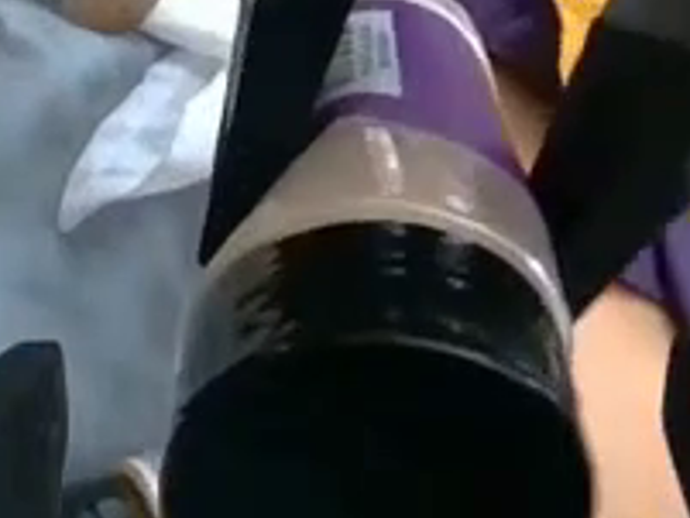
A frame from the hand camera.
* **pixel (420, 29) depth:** 0.161 metres
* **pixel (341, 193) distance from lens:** 0.124 metres
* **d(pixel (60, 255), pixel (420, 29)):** 0.156 metres
